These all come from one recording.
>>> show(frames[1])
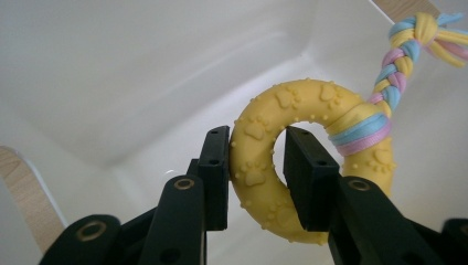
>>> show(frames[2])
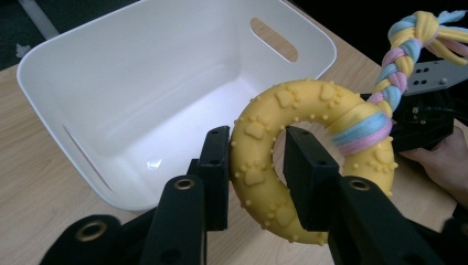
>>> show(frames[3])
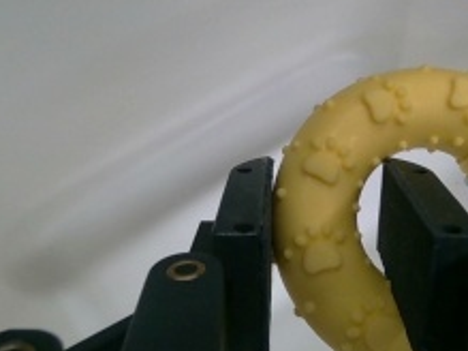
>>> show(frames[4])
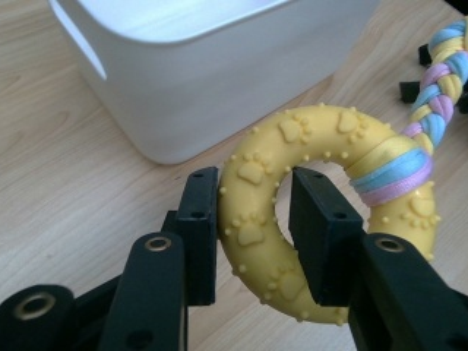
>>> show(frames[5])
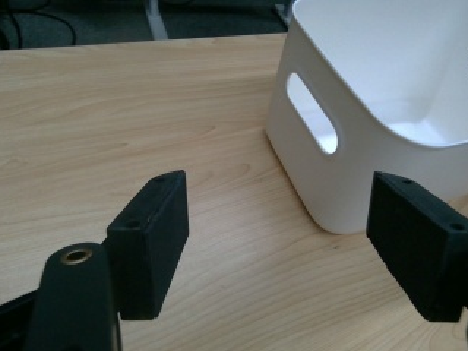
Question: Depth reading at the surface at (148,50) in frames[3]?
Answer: 20.8 cm

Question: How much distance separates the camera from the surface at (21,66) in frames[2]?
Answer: 18.8 cm

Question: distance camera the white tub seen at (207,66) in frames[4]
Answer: 17.9 cm

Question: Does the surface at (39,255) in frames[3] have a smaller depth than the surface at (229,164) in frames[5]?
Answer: Yep

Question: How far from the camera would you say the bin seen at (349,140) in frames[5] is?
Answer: 22.2 cm

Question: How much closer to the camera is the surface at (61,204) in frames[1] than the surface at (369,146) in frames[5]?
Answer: 8.3 cm

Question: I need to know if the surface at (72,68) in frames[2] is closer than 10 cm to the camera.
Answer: Nope

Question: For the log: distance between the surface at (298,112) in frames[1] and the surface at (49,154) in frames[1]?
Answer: 14.8 cm

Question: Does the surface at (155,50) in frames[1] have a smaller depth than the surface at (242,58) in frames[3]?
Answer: Yep

